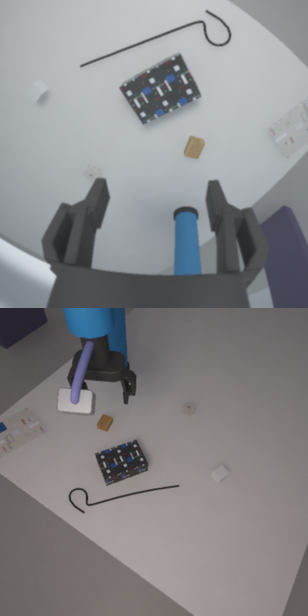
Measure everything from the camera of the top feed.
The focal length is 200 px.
How far does the TCP still need to travel forward to reach the level of the box at pixel (161, 88)? Round it.
Answer:
28 centimetres
how far to the block at pixel (194, 147) from the fingertips
Round it.
Answer:
35 centimetres
aim check on the box at pixel (161, 88), tolerance 3.7 centimetres
Reply YES or NO.
Answer:
YES
